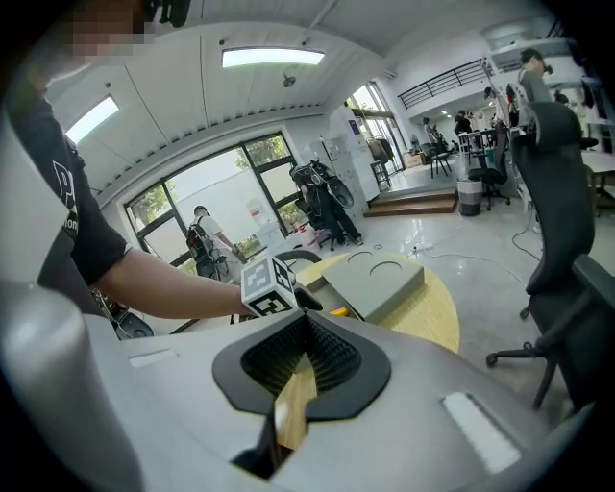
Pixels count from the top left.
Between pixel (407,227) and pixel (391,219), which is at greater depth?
Pixel (391,219)
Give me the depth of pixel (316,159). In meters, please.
About 2.54 metres
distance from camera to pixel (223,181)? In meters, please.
About 2.41 metres
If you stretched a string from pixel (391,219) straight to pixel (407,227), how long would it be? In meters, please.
About 0.52 metres
